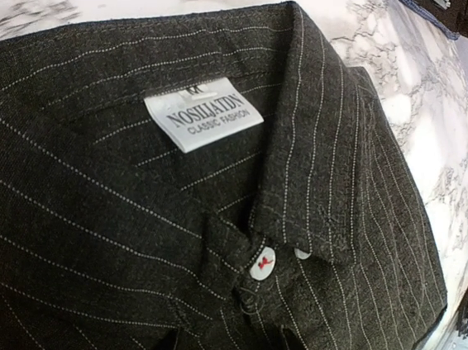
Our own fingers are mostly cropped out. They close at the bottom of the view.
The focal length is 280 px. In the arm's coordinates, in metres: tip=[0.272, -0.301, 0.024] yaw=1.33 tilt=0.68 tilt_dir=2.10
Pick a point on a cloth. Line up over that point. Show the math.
Cloth: at (110, 243)
Where the gripper would land: (224, 337)
Offset right in the image ≈ -0.040 m
Offset up in the image ≈ 0.040 m
Image right, in the arm's axes = (cos(yaw), sin(yaw)) = (cos(1.33), sin(1.33)) = (0.238, 0.971)
Image up, in the arm's axes = (-sin(yaw), cos(yaw)) = (-0.971, 0.238)
Move = offset right × image right + offset up × image up = -0.040 × (0.238, 0.971) + 0.040 × (-0.971, 0.238) = (-0.048, -0.029) m
New position = tip + move = (0.272, -0.301) + (-0.048, -0.029) = (0.224, -0.330) m
Distance to move = √((-0.048)² + (-0.029)²) = 0.056 m
Lined up before moving (within 0.02 m)? 0.056 ≥ 0.02, so no
